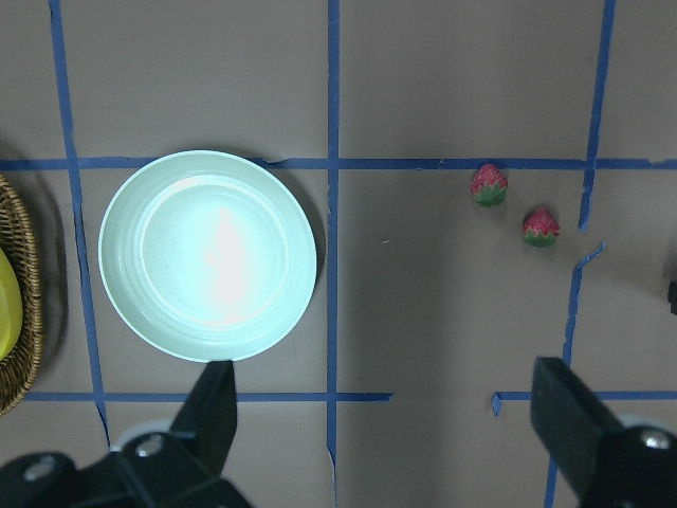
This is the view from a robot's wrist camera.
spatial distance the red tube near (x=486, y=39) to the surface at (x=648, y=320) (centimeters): can't see any red tube
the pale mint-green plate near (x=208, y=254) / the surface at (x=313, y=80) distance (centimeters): 18
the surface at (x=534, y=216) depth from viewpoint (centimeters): 45
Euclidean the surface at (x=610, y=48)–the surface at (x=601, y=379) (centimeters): 32
